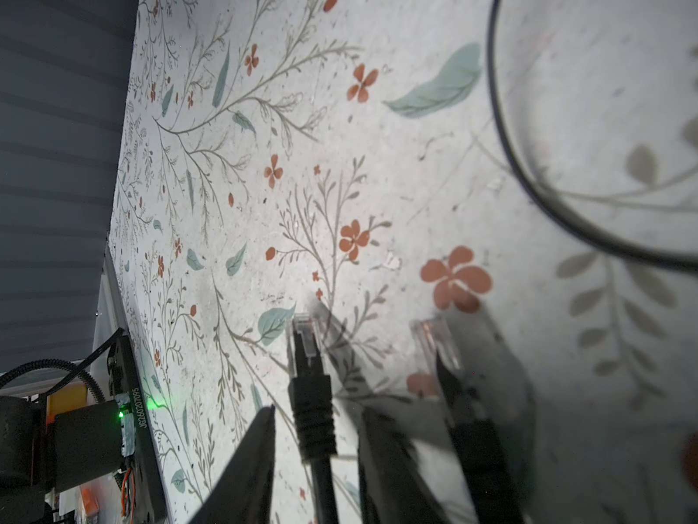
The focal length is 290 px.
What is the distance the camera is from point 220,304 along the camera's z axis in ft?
0.55

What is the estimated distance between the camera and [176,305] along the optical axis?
0.716 ft

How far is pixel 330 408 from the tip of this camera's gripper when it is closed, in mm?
9

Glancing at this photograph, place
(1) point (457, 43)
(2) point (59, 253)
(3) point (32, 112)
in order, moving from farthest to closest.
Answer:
(2) point (59, 253) > (3) point (32, 112) > (1) point (457, 43)

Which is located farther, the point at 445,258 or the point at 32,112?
the point at 32,112

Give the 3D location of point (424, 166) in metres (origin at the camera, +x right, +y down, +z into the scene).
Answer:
(0.021, -0.025, 0.086)

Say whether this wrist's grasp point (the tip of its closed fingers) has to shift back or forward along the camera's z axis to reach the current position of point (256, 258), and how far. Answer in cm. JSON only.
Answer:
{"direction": "forward", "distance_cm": 4.8}

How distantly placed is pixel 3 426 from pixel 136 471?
110 millimetres

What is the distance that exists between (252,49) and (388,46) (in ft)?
0.30

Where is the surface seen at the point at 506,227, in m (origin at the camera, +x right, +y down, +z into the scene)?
(0.036, -0.008, 0.073)

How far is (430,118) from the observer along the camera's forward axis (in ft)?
0.28

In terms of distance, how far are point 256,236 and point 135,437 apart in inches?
10.07

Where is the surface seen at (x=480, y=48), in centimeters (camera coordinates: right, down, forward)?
(3.2, -5.0, 7.6)

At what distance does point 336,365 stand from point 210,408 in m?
0.12

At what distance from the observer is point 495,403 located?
7.4 cm

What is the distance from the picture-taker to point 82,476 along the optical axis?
240 millimetres

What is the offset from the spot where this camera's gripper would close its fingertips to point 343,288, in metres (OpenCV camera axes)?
(0.009, -0.040, 0.011)

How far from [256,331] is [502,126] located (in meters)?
0.12

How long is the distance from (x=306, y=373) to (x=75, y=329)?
0.64 metres

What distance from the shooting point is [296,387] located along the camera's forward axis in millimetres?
92

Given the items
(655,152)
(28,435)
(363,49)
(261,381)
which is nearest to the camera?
(655,152)

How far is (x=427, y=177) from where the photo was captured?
3.36 inches

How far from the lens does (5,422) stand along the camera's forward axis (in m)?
0.21

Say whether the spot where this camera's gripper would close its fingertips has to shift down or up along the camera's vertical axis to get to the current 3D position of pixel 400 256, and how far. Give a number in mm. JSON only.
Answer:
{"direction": "up", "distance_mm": 50}

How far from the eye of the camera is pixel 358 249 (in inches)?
3.99

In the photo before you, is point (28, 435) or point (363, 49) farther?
point (28, 435)

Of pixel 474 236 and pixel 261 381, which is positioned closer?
pixel 474 236
